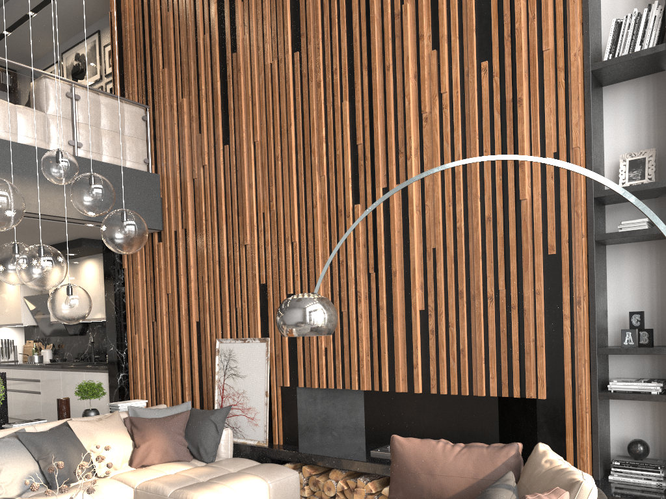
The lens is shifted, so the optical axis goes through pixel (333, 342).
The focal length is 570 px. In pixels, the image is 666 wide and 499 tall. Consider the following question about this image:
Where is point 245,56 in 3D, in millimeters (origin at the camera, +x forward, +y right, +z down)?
(5299, -814, -2658)

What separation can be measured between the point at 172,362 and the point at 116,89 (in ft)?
10.7

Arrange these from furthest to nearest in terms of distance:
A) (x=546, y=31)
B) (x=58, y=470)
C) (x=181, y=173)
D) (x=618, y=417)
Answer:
(x=181, y=173) → (x=58, y=470) → (x=618, y=417) → (x=546, y=31)

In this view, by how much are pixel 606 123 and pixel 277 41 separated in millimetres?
2902

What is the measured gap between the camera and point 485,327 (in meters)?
4.03

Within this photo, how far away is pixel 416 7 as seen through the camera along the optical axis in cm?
425

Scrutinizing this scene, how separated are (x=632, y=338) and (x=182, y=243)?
4330mm

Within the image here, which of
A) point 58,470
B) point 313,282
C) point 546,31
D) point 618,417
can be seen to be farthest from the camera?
point 313,282

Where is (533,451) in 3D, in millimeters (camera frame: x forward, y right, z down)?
(2916, 1028, 563)

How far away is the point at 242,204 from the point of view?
214 inches

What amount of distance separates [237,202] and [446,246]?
2.28 meters

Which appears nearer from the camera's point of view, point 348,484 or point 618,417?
point 618,417

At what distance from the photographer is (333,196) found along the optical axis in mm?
4768

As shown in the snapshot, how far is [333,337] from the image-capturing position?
4852 mm

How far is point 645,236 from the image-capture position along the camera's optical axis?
361cm

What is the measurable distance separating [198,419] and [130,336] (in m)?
1.99

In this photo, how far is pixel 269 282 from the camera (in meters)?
5.25

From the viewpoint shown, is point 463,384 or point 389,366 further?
point 389,366

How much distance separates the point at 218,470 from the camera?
4.68m

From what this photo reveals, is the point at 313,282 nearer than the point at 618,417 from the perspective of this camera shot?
No

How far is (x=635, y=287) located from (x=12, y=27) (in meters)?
8.46

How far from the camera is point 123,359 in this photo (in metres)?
6.66

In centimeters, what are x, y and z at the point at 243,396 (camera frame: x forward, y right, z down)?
(543, -85, 52)
